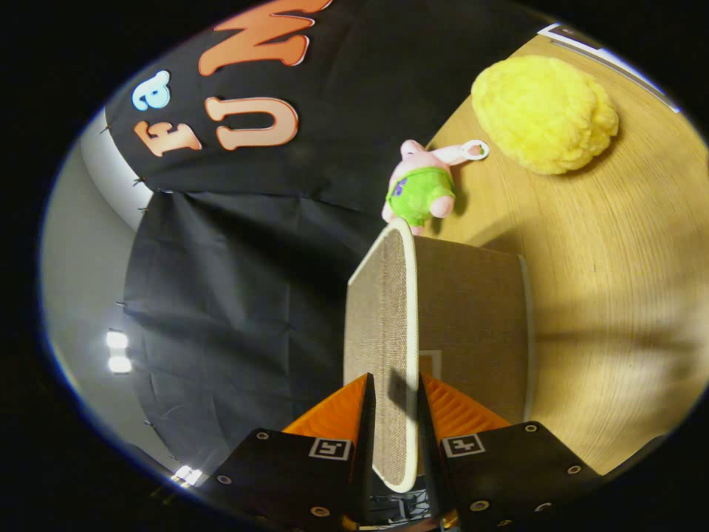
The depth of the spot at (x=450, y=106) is 18.3 in.
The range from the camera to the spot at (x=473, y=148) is 12.2 in.
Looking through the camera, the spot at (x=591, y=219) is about 5.5 in away.
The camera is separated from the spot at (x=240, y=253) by 39.0 in.
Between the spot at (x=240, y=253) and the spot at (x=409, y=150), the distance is 33.0 in.
